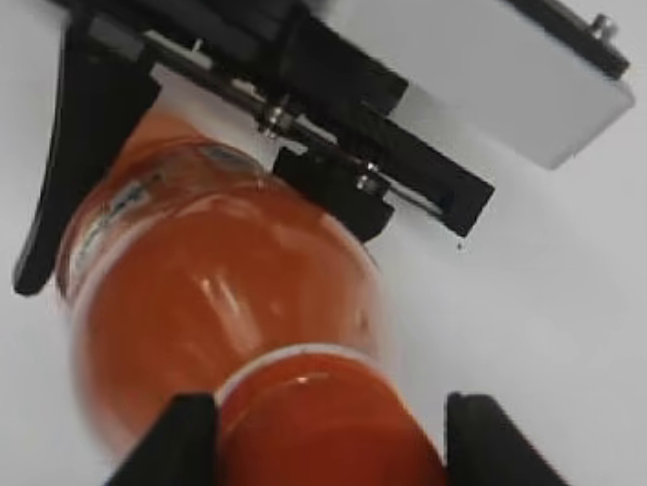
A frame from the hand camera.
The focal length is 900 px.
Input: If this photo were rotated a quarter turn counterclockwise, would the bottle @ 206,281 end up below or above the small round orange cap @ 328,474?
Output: below
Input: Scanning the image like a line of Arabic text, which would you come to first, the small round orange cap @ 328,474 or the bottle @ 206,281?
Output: the small round orange cap
